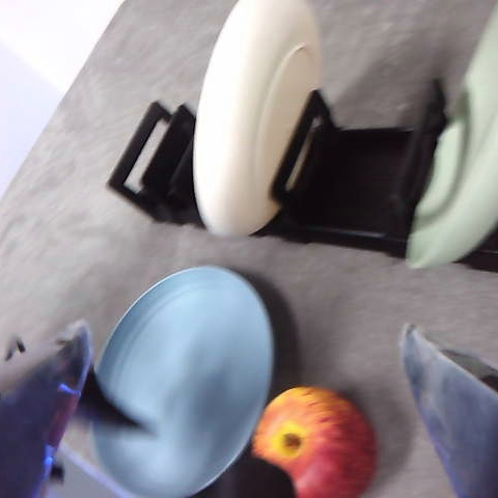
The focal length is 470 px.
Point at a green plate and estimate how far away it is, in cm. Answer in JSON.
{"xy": [489, 136], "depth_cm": 19.7}
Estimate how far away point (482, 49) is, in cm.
33.3
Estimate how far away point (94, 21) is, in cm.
96.6
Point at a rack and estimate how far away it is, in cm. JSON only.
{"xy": [364, 198], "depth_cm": 40.3}
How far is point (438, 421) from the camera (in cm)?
11.4
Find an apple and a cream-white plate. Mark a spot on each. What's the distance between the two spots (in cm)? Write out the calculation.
Apple: at (317, 437), depth ~ 27.1 cm
Cream-white plate: at (250, 115), depth ~ 29.7 cm
Difference in the image plane ~ 19.8 cm
Depth difference = 29.7 - 27.1 = 2.6 cm
Straight-line distance = sqrt(difference in the image plane**2 + depth difference**2) = sqrt(19.8**2 + 2.6**2) = 20.0 cm
